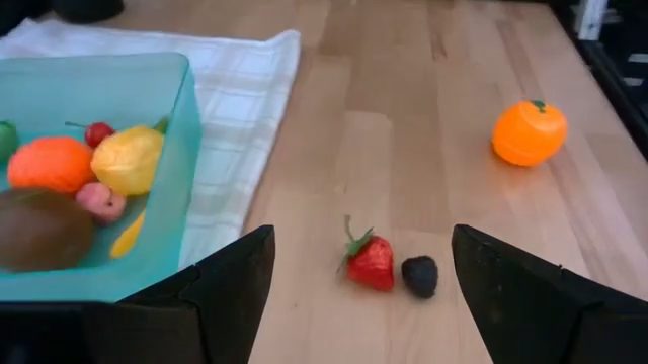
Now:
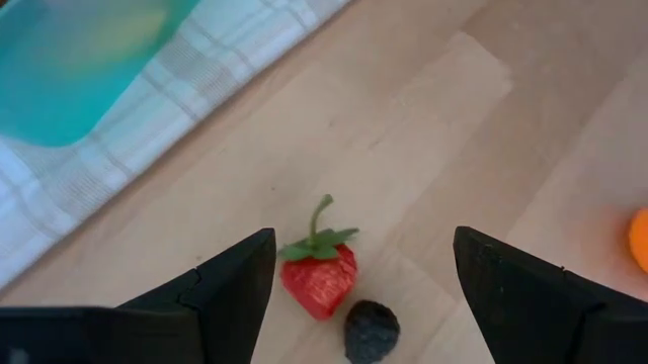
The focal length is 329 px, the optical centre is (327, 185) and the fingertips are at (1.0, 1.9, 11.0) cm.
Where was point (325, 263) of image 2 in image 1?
[371, 243]
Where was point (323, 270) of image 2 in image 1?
[373, 248]
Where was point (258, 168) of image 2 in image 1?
[293, 232]
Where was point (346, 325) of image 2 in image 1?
[405, 277]
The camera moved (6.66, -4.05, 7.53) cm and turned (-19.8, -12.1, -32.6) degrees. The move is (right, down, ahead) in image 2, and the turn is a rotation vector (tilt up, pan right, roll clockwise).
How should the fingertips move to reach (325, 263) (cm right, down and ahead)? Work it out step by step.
In image 1: (371, 243)
Lens distortion: small
Corrected for the turn = (371, 243) rotated by (19.8, 12.1, 32.6) degrees = (433, 169)
Disparity in x = 433 - 325 = 108 px
Pixels from centre = 433 - 327 = 106 px
Depth = (focal length * move right - pixels from centre * move ahead) / disparity = (329 * 6.66 - 106 * 7.53) / 108 = (2191.14 - 798.18) / 108 = 1392.96 / 108 = 12.9 cm
Right of the camera = (x - centre x) * depth / focal length = (325 - 327) * 12.9 / 329 = -0.1 cm
Down from the camera = (y - centre y) * depth / focal length = (263 - 185) * 12.9 / 329 = 3.1 cm
From the fingertips = (right, down, depth) - fingertips = (-0.1, 3.1, 12.9) - (1.0, 1.9, 11.0) = (-1.1, 1.2, 1.9) cm
Between the fingers? maybe
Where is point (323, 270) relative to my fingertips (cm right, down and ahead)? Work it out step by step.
In image 1: (373, 248)
Lens distortion: small
Corrected for the turn = (373, 248) rotated by (19.8, 12.1, 32.6) degrees = (431, 174)
Disparity in x = 431 - 323 = 108 px
Pixels from centre = 431 - 327 = 104 px
Depth = (focal length * move right - pixels from centre * move ahead) / disparity = (329 * 6.66 - 104 * 7.53) / 108 = (2191.14 - 783.12) / 108 = 1408.02 / 108 = 13.0 cm
Right of the camera = (x - centre x) * depth / focal length = (323 - 327) * 13.0 / 329 = -0.2 cm
Down from the camera = (y - centre y) * depth / focal length = (270 - 185) * 13.0 / 329 = 3.4 cm
From the fingertips = (right, down, depth) - fingertips = (-0.2, 3.4, 13.0) - (1.0, 1.9, 11.0) = (-1.2, 1.5, 2.0) cm
Between the fingers? no
